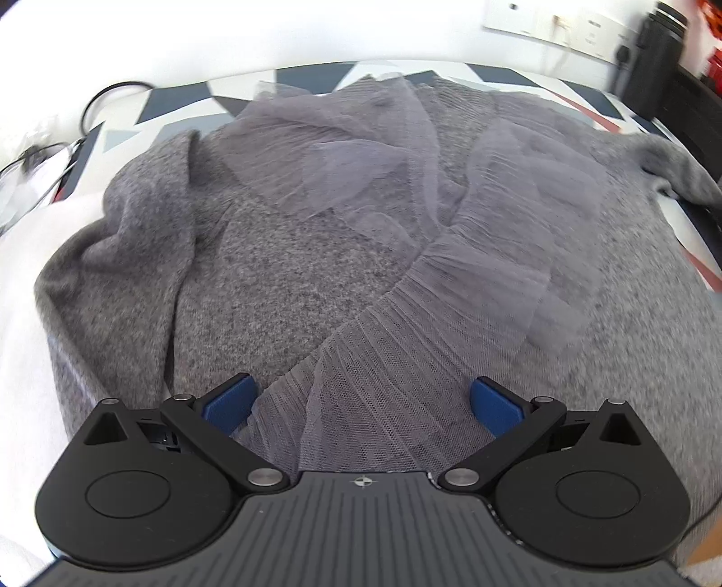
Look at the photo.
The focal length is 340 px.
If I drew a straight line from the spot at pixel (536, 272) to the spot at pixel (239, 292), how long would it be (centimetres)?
Looks like 16.4 cm.
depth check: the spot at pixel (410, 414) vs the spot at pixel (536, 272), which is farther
The spot at pixel (536, 272) is further away.
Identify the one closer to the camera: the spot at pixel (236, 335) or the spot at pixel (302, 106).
The spot at pixel (236, 335), I think.
